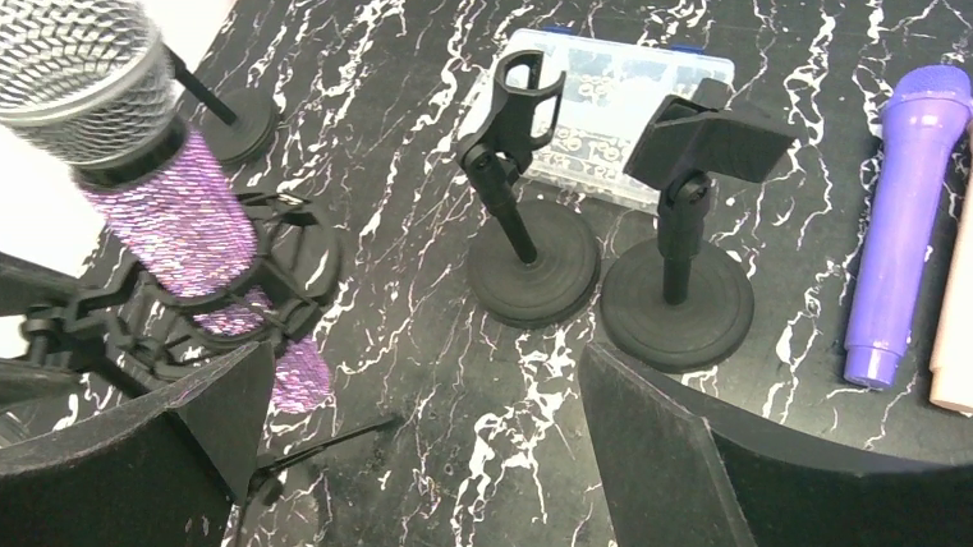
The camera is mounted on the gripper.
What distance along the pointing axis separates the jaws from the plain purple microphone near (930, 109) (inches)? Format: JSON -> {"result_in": 9.7}
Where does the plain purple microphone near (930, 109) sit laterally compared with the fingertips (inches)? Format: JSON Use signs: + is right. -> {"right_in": 13.7}
